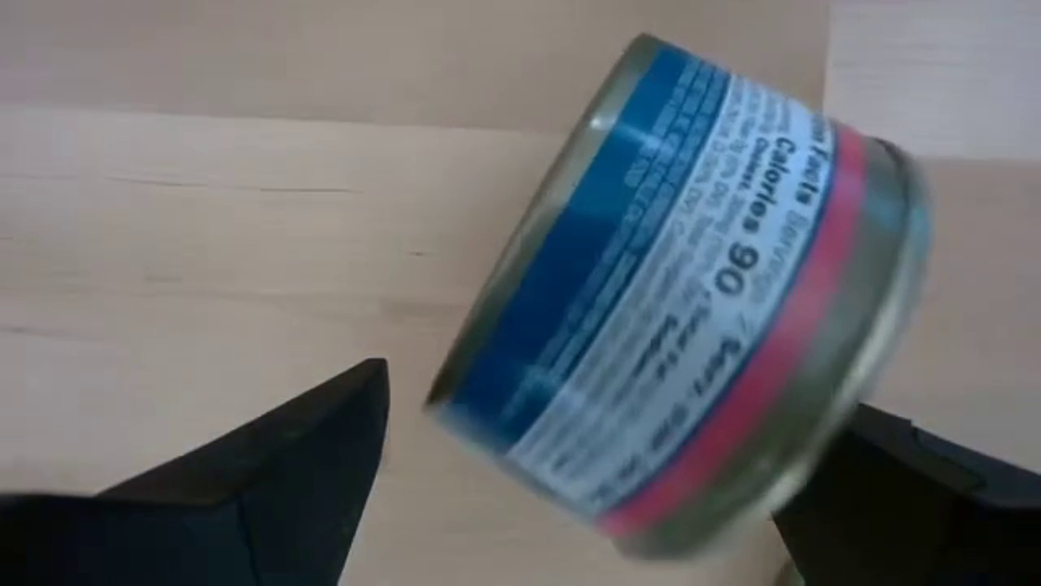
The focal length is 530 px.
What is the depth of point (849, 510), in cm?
7.9
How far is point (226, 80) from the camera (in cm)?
14.1
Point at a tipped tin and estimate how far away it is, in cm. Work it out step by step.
Location: (683, 310)
Edge pixels: (529, 209), (855, 406)
Apparent size = √((855 − 529)² + (406 − 209)²) = 381 px
Physical size ≈ 4.7 cm
Distance from the camera = focal length × physical size ÷ apparent size = 530 × 4.7 ÷ 381 = 6.5 cm
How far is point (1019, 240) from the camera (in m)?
0.146
